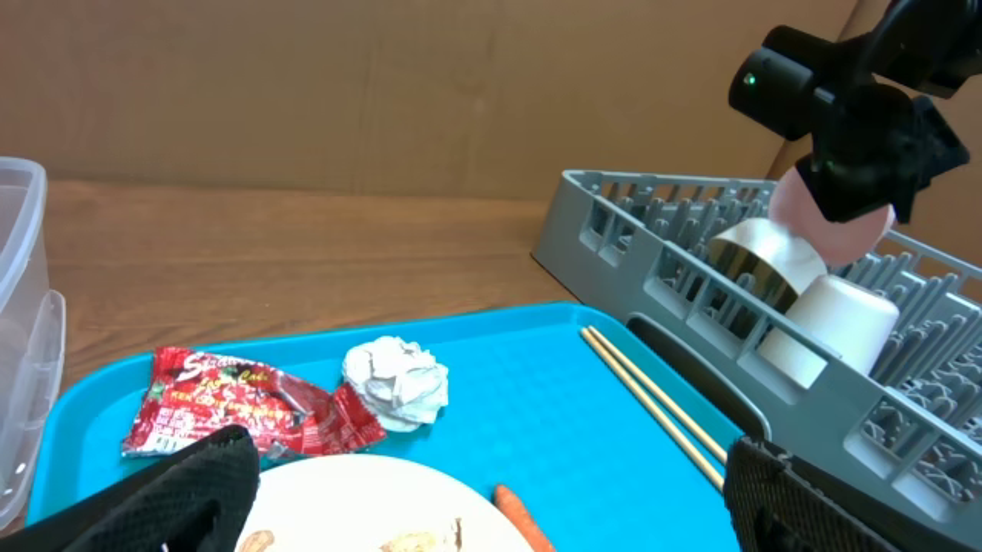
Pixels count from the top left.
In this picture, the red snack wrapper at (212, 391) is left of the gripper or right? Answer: From what I can see, left.
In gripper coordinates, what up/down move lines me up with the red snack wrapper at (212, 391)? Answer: Shift 10.8 cm down.
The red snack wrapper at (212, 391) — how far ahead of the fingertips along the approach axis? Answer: About 15.1 cm along the axis.
